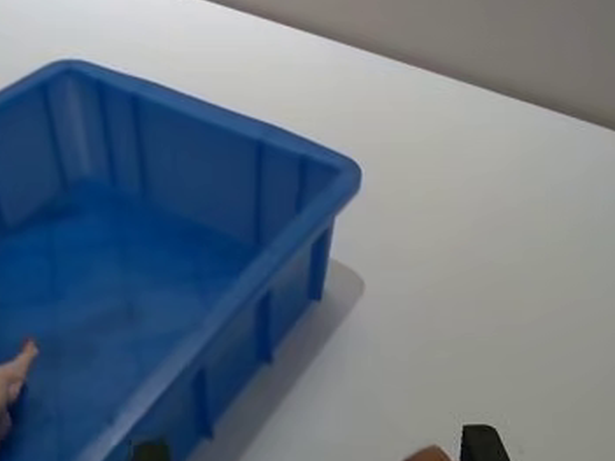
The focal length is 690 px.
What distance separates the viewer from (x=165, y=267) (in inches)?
13.94

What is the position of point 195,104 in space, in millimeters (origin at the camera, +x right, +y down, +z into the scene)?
(-55, -62, 345)

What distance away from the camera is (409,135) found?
18.61 inches

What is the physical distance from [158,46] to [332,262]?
272 mm

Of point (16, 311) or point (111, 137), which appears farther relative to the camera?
point (111, 137)

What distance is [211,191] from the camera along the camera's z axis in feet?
1.184

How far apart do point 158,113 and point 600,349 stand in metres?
0.248

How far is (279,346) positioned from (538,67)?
0.315 metres

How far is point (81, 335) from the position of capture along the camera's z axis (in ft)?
1.031

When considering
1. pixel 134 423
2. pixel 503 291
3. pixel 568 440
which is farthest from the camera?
pixel 503 291

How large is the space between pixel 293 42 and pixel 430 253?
0.839ft

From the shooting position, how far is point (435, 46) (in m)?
0.544

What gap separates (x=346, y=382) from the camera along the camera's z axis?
0.306m

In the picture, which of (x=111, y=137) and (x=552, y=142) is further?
(x=552, y=142)

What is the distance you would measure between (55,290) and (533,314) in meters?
0.239

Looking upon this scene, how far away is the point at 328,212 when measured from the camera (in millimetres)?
293

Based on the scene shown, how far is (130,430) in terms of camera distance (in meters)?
0.207

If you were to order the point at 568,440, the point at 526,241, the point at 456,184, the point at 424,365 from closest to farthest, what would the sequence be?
the point at 568,440, the point at 424,365, the point at 526,241, the point at 456,184

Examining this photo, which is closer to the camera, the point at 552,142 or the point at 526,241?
the point at 526,241

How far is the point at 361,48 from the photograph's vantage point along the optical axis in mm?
576

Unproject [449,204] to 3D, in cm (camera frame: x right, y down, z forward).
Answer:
(8.5, -1.5, 41.8)

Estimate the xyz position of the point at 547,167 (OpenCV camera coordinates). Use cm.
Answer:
(15.7, -4.1, 45.6)

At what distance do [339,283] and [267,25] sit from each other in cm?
30.5
